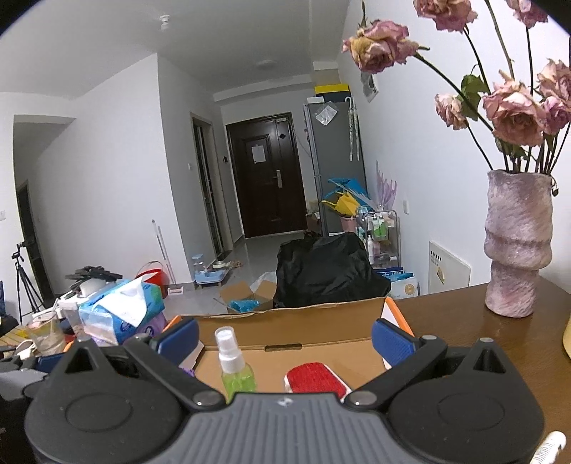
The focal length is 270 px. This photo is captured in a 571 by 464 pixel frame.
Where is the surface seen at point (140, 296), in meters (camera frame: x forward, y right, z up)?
(0.380, -0.237, -0.064)

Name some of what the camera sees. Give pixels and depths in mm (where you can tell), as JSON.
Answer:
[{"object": "pink vase", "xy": [518, 246]}, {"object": "green spray bottle", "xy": [234, 368], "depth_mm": 225}, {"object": "red brush", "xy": [316, 380], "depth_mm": 254}]

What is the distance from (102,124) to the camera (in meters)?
2.24

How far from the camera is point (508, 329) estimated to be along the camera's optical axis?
0.30m

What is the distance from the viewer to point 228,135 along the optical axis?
4308mm

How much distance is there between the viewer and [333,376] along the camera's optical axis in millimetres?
255

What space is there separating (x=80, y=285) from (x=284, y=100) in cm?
458.4

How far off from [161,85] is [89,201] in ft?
5.29

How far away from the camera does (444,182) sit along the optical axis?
3.350 ft

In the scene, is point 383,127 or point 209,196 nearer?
point 383,127

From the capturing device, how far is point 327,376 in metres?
0.26

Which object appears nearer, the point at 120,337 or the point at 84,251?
the point at 120,337

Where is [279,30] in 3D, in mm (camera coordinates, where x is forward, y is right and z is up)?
(2170, -79, 2548)

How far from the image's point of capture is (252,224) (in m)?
4.76

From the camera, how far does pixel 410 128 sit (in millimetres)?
1268

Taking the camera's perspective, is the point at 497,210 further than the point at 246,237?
No

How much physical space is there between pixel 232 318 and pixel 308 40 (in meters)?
3.48

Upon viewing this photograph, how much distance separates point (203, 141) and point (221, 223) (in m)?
1.29
